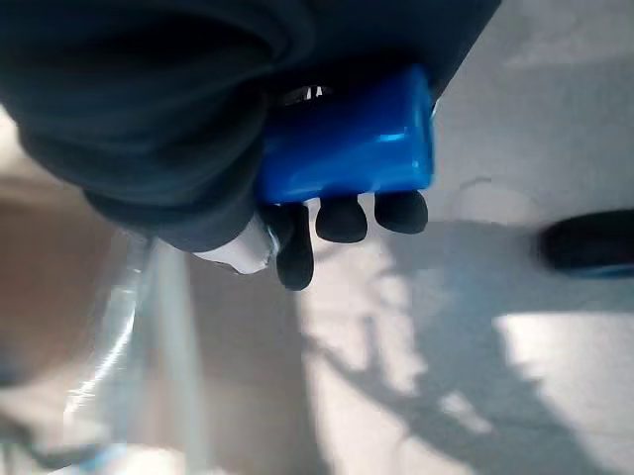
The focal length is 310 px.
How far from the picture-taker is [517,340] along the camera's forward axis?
413 mm

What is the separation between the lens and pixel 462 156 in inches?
15.81

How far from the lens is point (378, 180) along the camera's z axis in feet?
0.31

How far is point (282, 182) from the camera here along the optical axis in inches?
4.18

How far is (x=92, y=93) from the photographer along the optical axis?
43mm

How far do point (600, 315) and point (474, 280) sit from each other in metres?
0.14

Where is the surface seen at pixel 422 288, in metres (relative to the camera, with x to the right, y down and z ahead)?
(0.172, 0.051, 0.450)

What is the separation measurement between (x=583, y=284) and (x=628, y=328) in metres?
0.07

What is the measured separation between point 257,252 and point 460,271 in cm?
39.4

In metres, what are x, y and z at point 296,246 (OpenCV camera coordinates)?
(-0.002, -0.003, 0.133)

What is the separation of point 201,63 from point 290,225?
8.3 cm

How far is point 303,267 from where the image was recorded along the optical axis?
0.445 ft

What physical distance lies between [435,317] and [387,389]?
134mm

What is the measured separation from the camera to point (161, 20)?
0.142 ft

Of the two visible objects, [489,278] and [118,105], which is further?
[489,278]

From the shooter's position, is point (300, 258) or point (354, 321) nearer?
point (300, 258)

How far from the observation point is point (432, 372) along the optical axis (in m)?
0.46

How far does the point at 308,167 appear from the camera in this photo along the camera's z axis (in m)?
0.10

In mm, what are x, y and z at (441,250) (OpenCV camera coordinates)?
(191, -3, 431)

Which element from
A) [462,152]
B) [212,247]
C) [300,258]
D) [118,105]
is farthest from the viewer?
[462,152]

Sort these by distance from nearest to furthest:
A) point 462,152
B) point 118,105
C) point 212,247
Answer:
point 118,105
point 212,247
point 462,152

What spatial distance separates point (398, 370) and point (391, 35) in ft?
1.56

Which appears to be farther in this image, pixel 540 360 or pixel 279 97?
pixel 540 360
